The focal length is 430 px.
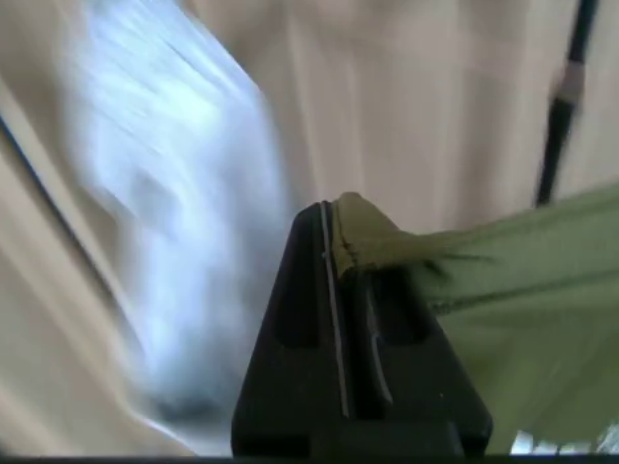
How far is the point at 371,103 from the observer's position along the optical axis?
2.375 ft

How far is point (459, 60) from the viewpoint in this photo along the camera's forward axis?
0.726m

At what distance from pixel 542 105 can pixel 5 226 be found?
95.2 centimetres

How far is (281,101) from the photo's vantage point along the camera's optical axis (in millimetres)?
671

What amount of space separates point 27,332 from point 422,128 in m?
0.794

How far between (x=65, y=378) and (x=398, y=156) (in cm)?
77.9

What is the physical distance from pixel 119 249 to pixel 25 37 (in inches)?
13.01

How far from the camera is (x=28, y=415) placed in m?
0.842

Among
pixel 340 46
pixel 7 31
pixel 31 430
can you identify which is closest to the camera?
pixel 7 31

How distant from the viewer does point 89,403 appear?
0.881 metres

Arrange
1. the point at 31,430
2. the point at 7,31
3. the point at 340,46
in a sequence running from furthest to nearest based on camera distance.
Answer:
1. the point at 31,430
2. the point at 340,46
3. the point at 7,31

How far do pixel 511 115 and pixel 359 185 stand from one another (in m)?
0.319

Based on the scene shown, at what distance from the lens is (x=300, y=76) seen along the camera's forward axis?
658 millimetres

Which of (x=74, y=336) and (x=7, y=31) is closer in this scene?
(x=7, y=31)

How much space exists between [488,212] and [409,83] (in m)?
0.380

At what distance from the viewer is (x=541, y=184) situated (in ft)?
3.036

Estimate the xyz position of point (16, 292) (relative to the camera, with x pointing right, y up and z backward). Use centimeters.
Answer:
(-48.9, -10.1, -69.1)

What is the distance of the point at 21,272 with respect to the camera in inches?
26.69

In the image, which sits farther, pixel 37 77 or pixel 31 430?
pixel 31 430

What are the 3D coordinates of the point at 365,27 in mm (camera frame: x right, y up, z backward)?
(84, 312, -650)

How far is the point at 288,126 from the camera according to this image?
2.297 feet

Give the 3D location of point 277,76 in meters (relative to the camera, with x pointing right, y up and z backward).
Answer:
(-0.051, 0.237, -0.647)
